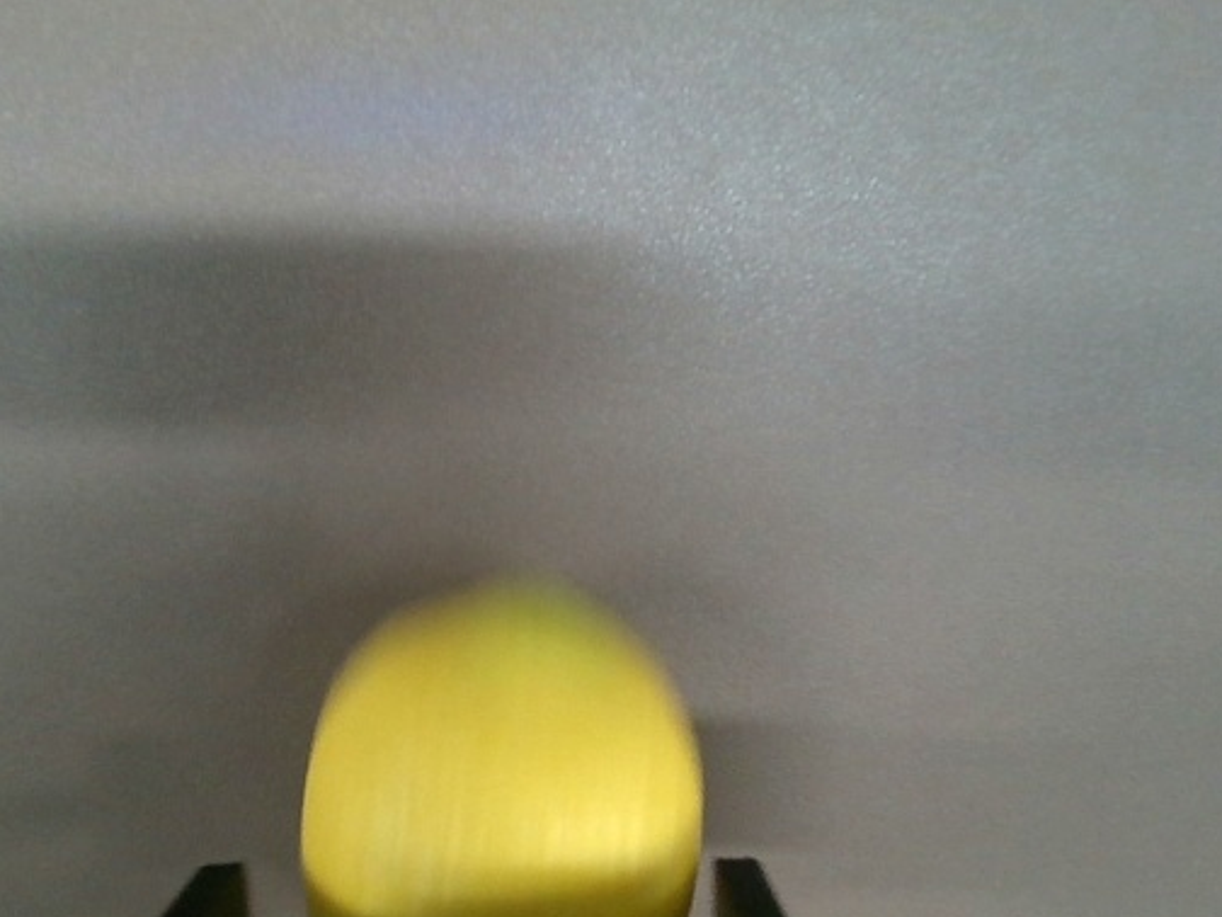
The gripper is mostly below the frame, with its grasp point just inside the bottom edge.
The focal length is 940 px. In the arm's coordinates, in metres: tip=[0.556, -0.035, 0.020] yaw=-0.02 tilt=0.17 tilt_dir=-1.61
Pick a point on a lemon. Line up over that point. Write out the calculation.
Lemon: pixel (503, 869)
Spot straight below the gripper: (482, 886)
Error right in the picture ≈ 0.005 m
Error up in the picture ≈ 0.027 m
Picture right, in the arm's axes = (cos(yaw), sin(yaw)) = (cos(-0.02), sin(-0.02)) = (1.000, -0.020)
Picture up, in the arm's axes = (-sin(yaw), cos(yaw)) = (0.020, 1.000)
Move = error right × picture right + error up × picture up = 0.005 × (1.000, -0.020) + 0.027 × (0.020, 1.000) = (0.006, 0.027) m
New position = tip + move = (0.556, -0.035) + (0.006, 0.027) = (0.562, -0.008) m
Distance to move = √(0.006² + 0.027²) = 0.028 m
Already lined up (within 0.02 m)? 0.028 ≥ 0.02, so no
